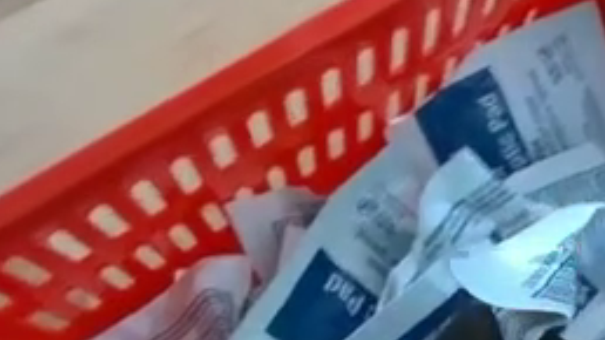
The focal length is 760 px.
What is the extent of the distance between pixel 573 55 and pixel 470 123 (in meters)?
0.03

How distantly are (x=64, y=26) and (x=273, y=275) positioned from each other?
7.6 centimetres

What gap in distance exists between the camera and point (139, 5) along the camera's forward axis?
17.8cm

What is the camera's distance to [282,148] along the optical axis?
0.14 metres

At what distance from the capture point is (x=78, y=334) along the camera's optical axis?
0.15m

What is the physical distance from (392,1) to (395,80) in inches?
1.01

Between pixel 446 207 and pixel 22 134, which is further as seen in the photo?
pixel 22 134

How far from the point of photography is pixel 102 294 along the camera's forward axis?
0.14m

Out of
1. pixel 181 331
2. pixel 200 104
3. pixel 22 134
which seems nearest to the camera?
pixel 200 104

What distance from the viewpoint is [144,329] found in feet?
0.49

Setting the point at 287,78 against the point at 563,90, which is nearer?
the point at 287,78

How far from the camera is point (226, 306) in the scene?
0.465ft

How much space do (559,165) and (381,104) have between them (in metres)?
0.04

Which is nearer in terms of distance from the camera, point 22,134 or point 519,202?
point 519,202

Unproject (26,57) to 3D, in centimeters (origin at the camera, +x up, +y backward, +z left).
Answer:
(2.4, -17.5, 5.7)

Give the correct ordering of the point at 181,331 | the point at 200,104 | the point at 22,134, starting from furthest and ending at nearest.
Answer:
the point at 22,134
the point at 181,331
the point at 200,104

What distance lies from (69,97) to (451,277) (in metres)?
0.09

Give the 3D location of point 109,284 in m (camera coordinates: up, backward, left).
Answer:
(-0.021, -0.143, 0.034)

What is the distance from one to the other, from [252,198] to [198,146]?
2.6 centimetres

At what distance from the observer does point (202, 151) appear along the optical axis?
124 mm

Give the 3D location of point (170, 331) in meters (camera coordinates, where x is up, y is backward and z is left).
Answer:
(-0.030, -0.147, 0.024)

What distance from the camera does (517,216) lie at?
133 mm

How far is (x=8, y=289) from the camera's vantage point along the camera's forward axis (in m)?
0.12
